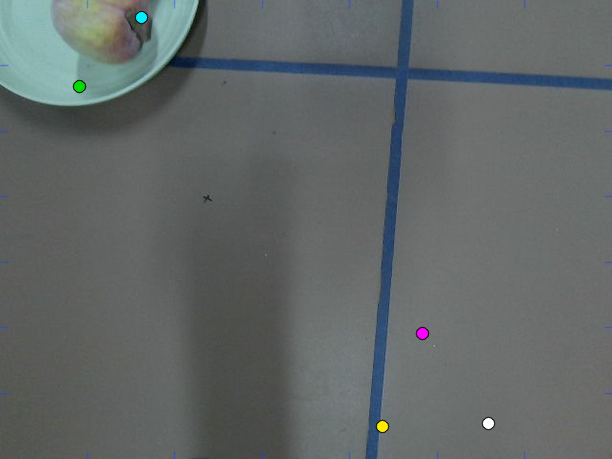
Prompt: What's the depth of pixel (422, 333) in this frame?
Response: around 39.0 centimetres

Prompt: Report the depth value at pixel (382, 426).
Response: around 39.1 centimetres

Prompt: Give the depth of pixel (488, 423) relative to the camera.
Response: around 38.5 centimetres

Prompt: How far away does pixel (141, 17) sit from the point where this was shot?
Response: around 36.6 centimetres

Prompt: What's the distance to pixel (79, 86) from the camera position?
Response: around 40.0 centimetres

